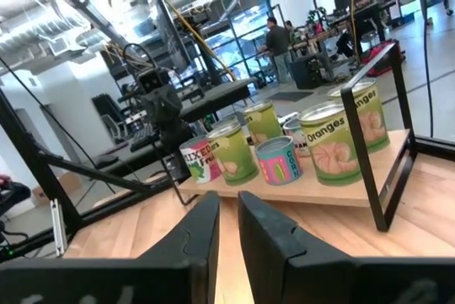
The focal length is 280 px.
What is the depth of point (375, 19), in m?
4.125
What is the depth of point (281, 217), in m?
0.081
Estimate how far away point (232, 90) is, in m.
1.100
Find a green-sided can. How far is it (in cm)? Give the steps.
Position in the image: (230, 148)
Edges: (217, 161), (249, 147)
Span in the image = sqrt((249 - 217)^2 + (161 - 147)^2) = 35 px
Physical span: about 6.2 cm
Depth = focal length * physical span / span in the image = 280 * 6.2 / 35 = 49.6 cm
